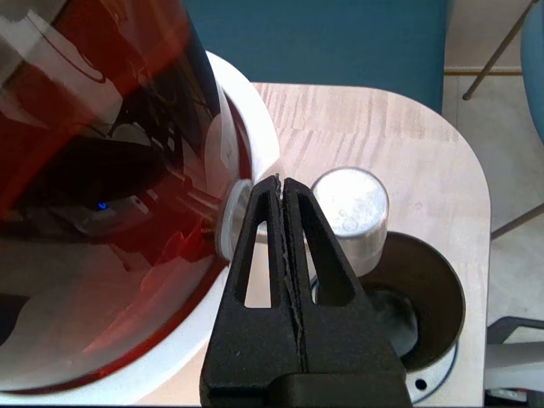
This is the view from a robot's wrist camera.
1. Depth of the surface at (245, 90) from the viewer, in cm?
~20.2 cm.
2. Checking: how far is the surface at (432, 196) from my camera right now, in cm?
~40.2 cm.
3. Depth-wise, the surface at (316, 70) or the surface at (523, 158): which comes first?
The surface at (316, 70).
4. How far is the surface at (516, 256) from me, looking through this camera, in cm?
~105.6 cm.
